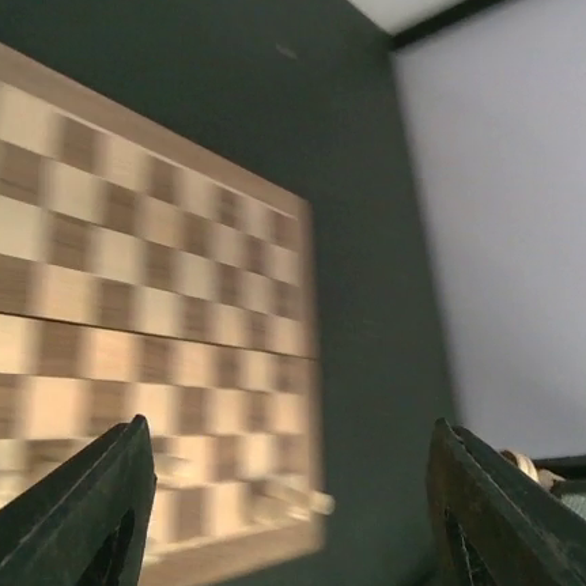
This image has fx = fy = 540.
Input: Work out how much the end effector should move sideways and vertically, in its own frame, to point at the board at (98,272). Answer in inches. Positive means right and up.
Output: (-4.3, -2.3)
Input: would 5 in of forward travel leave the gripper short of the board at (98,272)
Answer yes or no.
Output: yes
